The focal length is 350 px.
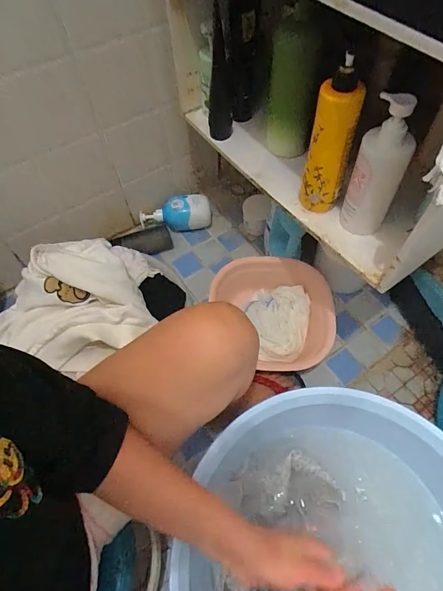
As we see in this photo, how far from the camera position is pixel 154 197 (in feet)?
3.389

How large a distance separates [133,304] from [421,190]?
481mm

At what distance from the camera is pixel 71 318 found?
1.979 ft

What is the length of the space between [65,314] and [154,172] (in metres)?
0.510

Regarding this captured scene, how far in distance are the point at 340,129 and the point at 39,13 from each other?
465mm

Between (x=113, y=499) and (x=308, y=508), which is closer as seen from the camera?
(x=113, y=499)

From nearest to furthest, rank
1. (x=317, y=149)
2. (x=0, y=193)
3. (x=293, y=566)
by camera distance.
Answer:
1. (x=293, y=566)
2. (x=317, y=149)
3. (x=0, y=193)

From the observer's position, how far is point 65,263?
0.604m

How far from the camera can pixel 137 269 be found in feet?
2.354

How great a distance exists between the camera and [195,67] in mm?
662

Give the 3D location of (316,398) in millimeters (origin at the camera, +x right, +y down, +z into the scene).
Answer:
(132, 144, 485)

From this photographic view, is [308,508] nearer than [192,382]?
No

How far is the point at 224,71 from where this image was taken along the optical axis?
643mm

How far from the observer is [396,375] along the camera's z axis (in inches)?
32.09

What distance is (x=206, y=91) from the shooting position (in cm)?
69.2

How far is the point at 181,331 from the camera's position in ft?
1.222

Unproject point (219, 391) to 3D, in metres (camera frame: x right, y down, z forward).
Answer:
(-0.002, 0.101, 0.368)

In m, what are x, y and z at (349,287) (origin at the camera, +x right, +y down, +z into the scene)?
(0.334, -0.020, 0.914)

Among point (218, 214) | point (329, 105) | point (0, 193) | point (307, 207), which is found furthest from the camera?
point (218, 214)

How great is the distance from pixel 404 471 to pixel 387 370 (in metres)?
0.352

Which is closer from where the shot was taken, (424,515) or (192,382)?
(192,382)

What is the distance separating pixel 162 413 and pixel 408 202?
45.5 cm

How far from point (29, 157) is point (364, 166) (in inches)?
24.66
